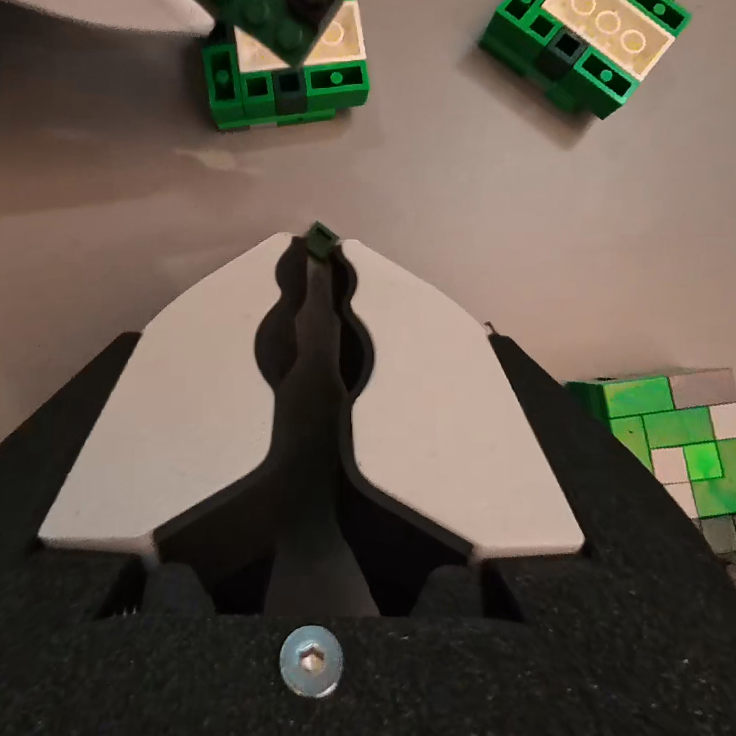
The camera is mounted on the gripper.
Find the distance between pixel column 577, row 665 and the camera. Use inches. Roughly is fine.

2 inches.

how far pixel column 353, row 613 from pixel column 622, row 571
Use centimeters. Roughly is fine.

9 centimeters.

